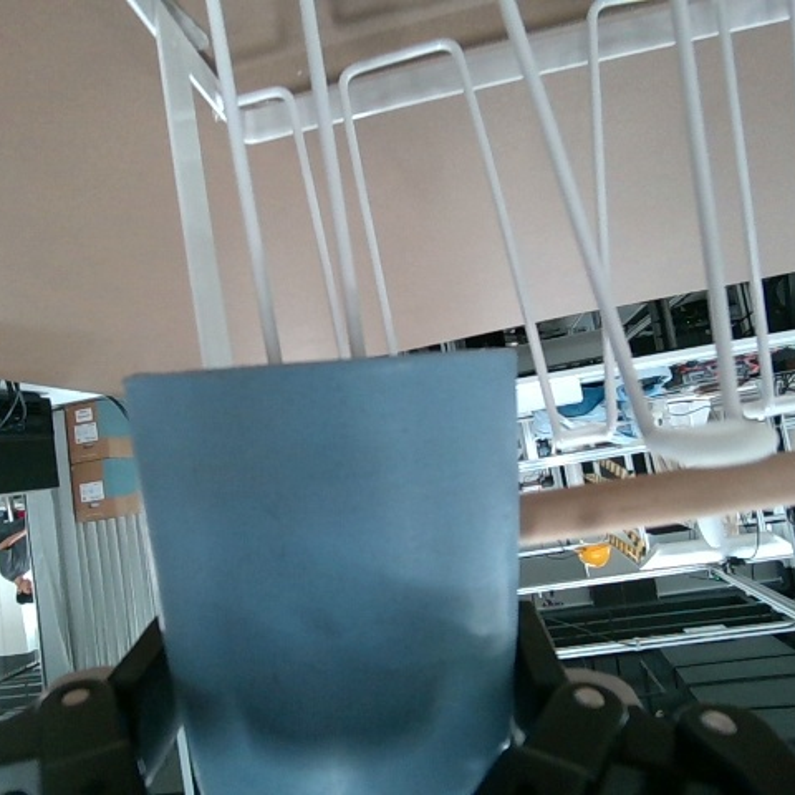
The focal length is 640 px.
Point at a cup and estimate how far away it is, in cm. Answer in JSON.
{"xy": [337, 530], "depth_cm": 9.9}
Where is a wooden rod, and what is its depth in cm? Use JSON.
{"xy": [716, 484], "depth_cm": 15.9}
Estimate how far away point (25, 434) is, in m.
0.806
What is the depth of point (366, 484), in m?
0.098
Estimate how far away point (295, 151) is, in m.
0.300
